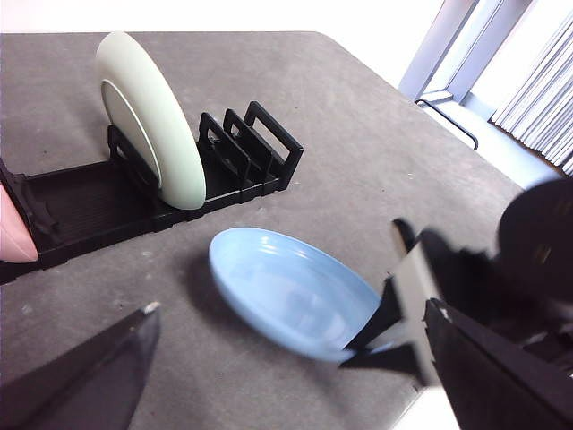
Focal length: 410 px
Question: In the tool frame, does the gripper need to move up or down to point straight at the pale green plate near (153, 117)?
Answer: You'd move up.

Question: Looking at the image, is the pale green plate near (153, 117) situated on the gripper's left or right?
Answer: For the pale green plate near (153, 117), it's left.

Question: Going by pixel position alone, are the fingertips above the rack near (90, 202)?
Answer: No.

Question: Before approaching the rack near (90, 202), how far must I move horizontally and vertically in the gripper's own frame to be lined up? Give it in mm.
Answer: The in-plane displacement from the gripper axis to the rack near (90, 202) amounts to 237 millimetres to the left and 81 millimetres down.

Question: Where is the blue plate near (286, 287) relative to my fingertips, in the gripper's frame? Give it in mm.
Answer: The gripper should go 8 millimetres to the left, 162 millimetres down and 290 millimetres forward.

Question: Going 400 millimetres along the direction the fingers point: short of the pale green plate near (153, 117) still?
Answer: No

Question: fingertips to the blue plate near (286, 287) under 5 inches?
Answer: No

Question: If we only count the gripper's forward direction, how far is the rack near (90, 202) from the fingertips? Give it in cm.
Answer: Close to 34.6 centimetres.

